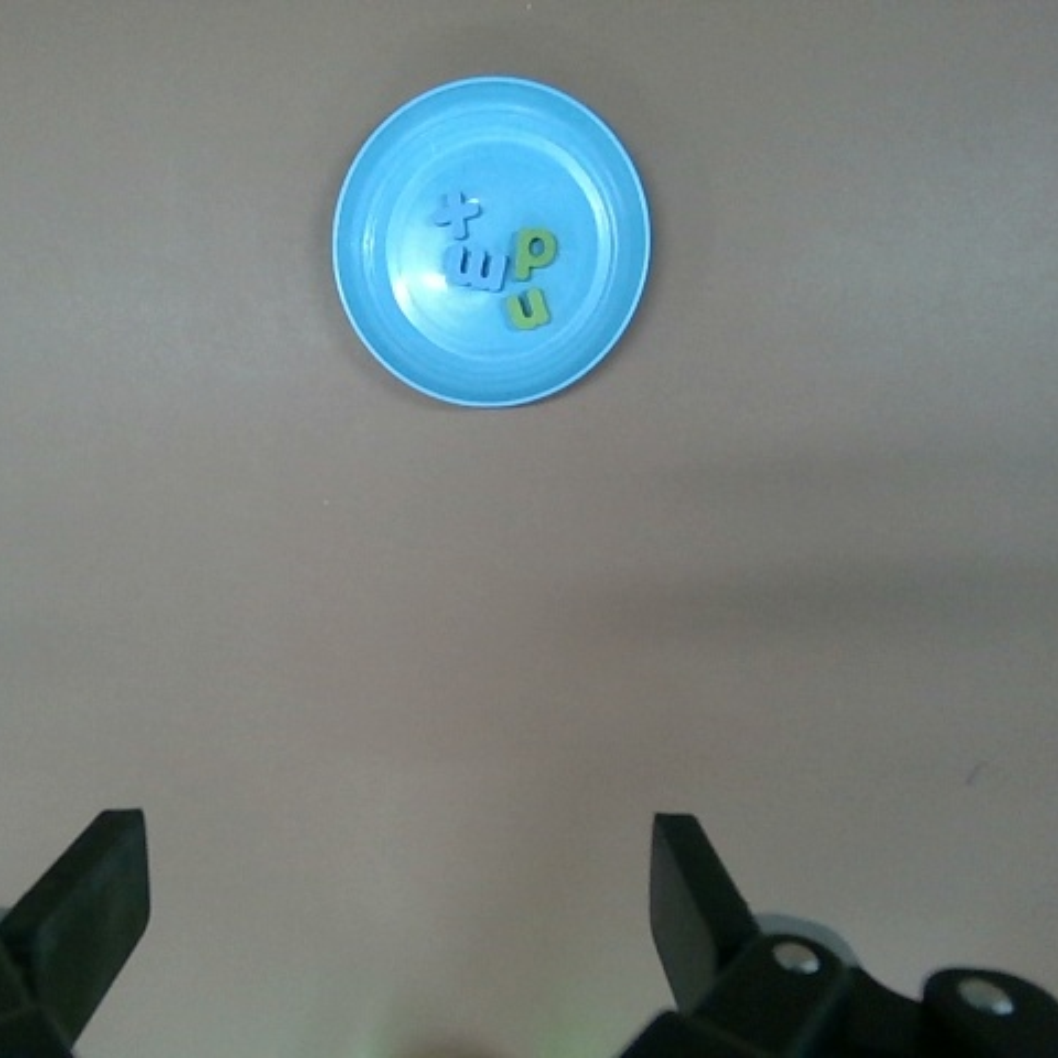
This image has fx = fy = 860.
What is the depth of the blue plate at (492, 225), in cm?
52.2
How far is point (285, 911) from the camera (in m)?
0.659
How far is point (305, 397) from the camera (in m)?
0.584
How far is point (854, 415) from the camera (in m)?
0.562
